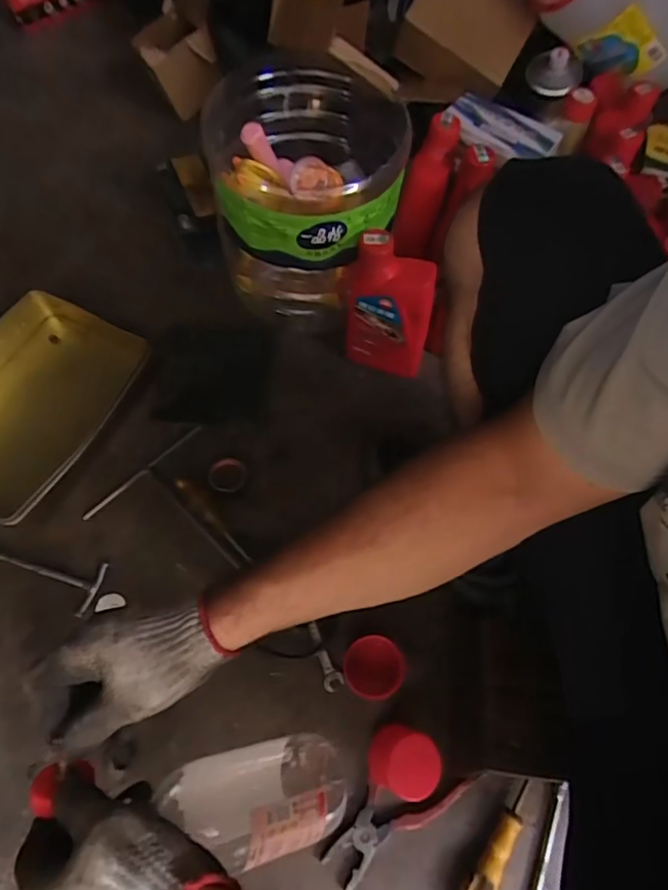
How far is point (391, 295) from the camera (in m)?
0.71
